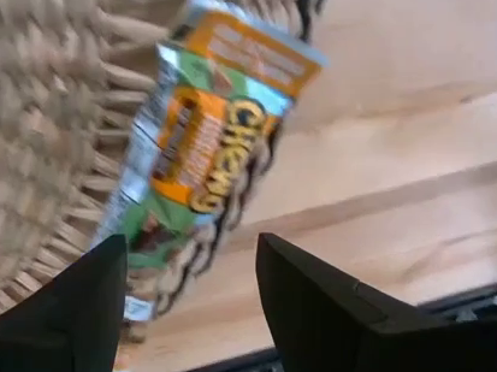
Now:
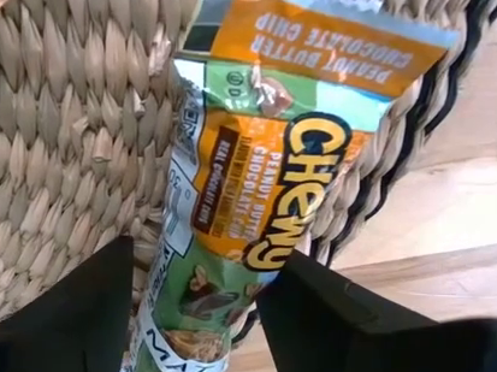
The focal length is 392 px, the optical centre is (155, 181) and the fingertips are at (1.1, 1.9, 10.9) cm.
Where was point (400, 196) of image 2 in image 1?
[286, 154]
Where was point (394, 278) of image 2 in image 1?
[298, 229]
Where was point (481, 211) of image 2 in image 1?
[354, 164]
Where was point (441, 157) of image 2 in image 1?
[312, 118]
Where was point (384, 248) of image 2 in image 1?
[283, 201]
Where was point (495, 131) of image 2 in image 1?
[348, 95]
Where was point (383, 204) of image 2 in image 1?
[271, 159]
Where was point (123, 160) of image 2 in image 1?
[55, 134]
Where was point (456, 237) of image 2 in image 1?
[336, 189]
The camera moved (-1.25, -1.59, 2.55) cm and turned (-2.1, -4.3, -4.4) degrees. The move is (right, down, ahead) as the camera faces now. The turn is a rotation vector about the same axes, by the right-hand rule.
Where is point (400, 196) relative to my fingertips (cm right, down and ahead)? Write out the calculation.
Same point in image 1: (286, 154)
Lens distortion: small
With the camera's turn undone = (286, 154) rotated by (2.1, 4.3, 4.4) degrees = (322, 150)
Parallax in x = 322 − 400 = -78 px
Pixels from centre = 322 − 155 = 167 px
Depth = (focal length × move right − pixels from centre × move ahead) ÷ parallax = (392 × (-1.25) − 167 × 2.55) ÷ (-78) = (-490 − 425.85) ÷ (-78) = -915.85 ÷ (-78) = 11.7 cm
Right of the camera = (x − centre x) × depth ÷ focal length = (400 − 155) × 11.7 ÷ 392 = 7.3 cm
Down from the camera = (y − centre y) × depth ÷ focal length = (196 − 181) × 11.7 ÷ 392 = 0.4 cm
Offset = (right, down, depth) − fingertips = (7.3, 0.4, 11.7) − (1.1, 1.9, 10.9) = (6.2, -1.5, 0.8) cm
Would the fingertips close on that exact spot? no
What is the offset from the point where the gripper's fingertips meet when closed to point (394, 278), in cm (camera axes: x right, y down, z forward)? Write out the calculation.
Same point in image 1: (298, 229)
Lens distortion: small
With the camera's turn undone = (298, 229) rotated by (2.1, 4.3, 4.4) degrees = (328, 228)
Parallax in x = 328 − 394 = -66 px
Pixels from centre = 328 − 155 = 173 px
Depth = (focal length × move right − pixels from centre × move ahead) ÷ parallax = (392 × (-1.25) − 173 × 2.55) ÷ (-66) = (-490 − 441.15) ÷ (-66) = -931.15 ÷ (-66) = 14.1 cm
Right of the camera = (x − centre x) × depth ÷ focal length = (394 − 155) × 14.1 ÷ 392 = 8.6 cm
Down from the camera = (y − centre y) × depth ÷ focal length = (278 − 181) × 14.1 ÷ 392 = 3.5 cm
Offset = (right, down, depth) − fingertips = (8.6, 3.5, 14.1) − (1.1, 1.9, 10.9) = (7.5, 1.6, 3.2) cm
Would the fingertips close on that exact spot? no
